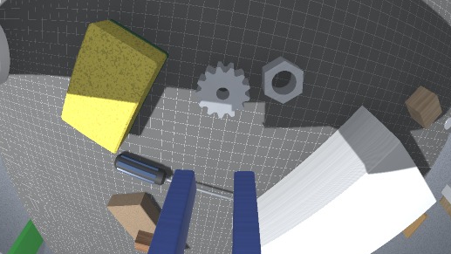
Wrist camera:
Q: Homework: in the wrist camera image, how far above or below the gripper axis is the sponge @ (111, 82), in meters? Answer in JSON. Count down as positive.
A: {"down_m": -0.025}
Q: Tell me whether the box @ (341, 202) is left or right of the end effector. Answer in JSON.
A: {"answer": "right"}
Q: Give the end-effector-frame move to the block @ (143, 241), all three parts. I need it in meters. Answer in JSON. Use signs: + is right and down and forward.
A: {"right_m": -0.105, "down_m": 0.186, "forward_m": 0.073}
Q: How far does the arm still need to advance before the fingertips are even with the sponge @ (111, 82), in meters? Answer in JSON.
A: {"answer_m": 0.071}
Q: What translation, sideways and vertical only, points the jaws at the box @ (134, 212), in meters? Answer in JSON. Use signs: + is right and down.
A: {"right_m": -0.111, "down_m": 0.144}
Q: Along the direction of approach, how far does the box @ (341, 202) lie ahead of the tips, in meters? Answer in JSON.
A: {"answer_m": 0.046}
Q: To point directly at the box @ (341, 202), which way does the arm need to shift in the wrist camera view, upward or downward? Answer in JSON.
A: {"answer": "down"}
